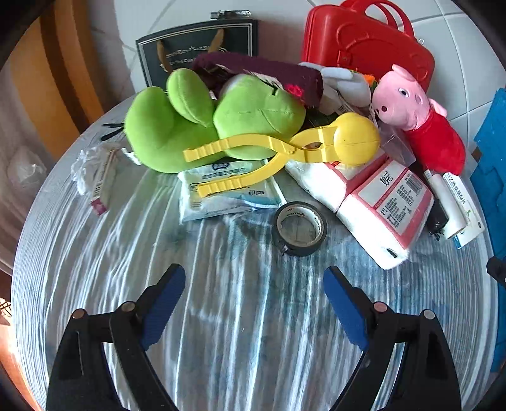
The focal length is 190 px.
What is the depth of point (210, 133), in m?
0.188
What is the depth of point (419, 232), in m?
0.146
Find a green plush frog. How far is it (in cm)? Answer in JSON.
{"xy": [164, 124], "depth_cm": 16.4}
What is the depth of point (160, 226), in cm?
20.2
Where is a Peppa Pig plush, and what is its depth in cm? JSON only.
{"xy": [401, 103], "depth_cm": 16.4}
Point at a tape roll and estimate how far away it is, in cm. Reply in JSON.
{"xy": [290, 244], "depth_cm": 17.5}
